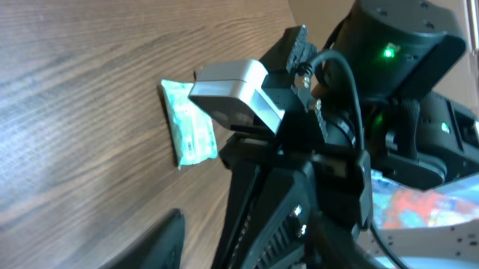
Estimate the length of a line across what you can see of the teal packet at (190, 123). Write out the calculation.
True size ≈ 12.6 cm
Edges: (182, 82), (198, 162)
Size in pixels = √((198 − 182)² + (162 − 82)²) = 82 px
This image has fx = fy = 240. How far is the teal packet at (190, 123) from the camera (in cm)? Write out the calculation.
Depth = focal length × true size ÷ size in pixels = 240 × 12.6 ÷ 82 = 36.9 cm
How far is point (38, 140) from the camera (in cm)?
24.3
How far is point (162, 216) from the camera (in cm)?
33.4
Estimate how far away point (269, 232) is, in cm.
12.5
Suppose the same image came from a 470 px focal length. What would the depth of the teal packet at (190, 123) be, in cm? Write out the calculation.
Depth = focal length × true size ÷ size in pixels = 470 × 12.6 ÷ 82 = 72.2 cm
